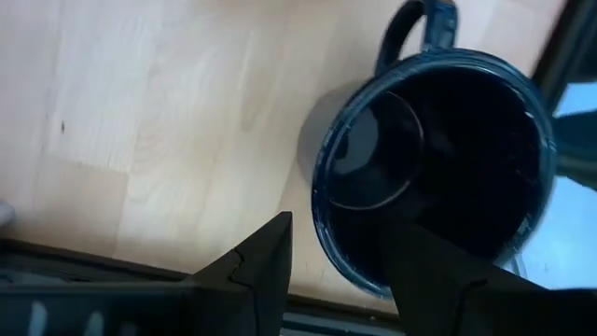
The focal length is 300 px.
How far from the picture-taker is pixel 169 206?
195 millimetres

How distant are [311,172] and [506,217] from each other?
4.49 inches

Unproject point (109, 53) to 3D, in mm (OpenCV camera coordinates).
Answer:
(-108, -66, 168)

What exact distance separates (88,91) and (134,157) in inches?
1.74

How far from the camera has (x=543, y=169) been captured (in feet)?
0.384

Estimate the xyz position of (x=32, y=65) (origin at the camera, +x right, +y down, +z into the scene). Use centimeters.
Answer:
(-14.7, -5.7, 16.3)

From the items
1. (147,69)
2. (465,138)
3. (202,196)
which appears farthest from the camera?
(202,196)

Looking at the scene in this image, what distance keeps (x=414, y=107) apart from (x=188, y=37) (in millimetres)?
137

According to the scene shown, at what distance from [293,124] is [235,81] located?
0.145 ft

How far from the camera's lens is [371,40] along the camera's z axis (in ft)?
0.630

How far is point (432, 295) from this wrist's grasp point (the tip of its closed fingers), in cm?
5.1

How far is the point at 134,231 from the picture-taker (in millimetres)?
195

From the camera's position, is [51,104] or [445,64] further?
[51,104]

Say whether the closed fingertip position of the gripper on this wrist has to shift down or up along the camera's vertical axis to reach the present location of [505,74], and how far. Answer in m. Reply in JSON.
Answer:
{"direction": "up", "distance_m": 0.052}

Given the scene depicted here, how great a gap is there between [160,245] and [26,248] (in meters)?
0.075

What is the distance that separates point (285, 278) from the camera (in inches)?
3.40

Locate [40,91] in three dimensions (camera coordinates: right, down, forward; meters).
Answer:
(-0.145, -0.044, 0.167)

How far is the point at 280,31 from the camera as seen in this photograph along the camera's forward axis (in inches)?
7.12

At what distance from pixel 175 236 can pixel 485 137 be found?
189 millimetres

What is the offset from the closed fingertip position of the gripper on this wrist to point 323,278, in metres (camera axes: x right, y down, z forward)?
(0.007, 0.063, 0.120)

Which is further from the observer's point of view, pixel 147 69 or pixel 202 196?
pixel 202 196

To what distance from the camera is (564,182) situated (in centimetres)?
24.7

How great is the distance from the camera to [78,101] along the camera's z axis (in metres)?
0.171

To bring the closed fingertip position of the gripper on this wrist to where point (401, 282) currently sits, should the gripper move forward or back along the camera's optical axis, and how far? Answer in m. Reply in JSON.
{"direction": "back", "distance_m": 0.034}

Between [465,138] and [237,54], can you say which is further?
[237,54]

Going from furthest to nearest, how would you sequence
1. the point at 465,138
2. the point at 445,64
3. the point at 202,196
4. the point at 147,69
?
the point at 202,196
the point at 147,69
the point at 465,138
the point at 445,64

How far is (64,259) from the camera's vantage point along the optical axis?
183 mm
